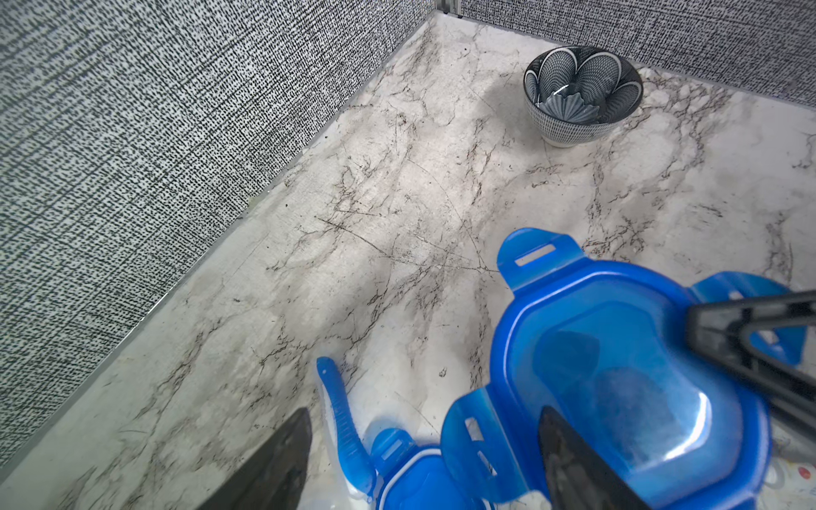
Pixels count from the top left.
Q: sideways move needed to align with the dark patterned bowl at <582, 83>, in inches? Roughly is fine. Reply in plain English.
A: To be in line with the dark patterned bowl at <582, 83>, the fingertips should slide 7 inches to the right.
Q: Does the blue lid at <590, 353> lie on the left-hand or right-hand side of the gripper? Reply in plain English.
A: To line up with the blue lid at <590, 353>, the gripper must shift right.
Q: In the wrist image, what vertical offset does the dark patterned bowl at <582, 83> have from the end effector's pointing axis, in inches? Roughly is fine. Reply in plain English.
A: In the end effector frame, the vertical misalignment between the approach axis and the dark patterned bowl at <582, 83> is 4 inches up.
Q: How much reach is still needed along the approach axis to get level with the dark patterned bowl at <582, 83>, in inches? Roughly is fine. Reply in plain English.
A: Along the gripper's pointing direction, the dark patterned bowl at <582, 83> lies ahead of the fingertips by 12 inches.
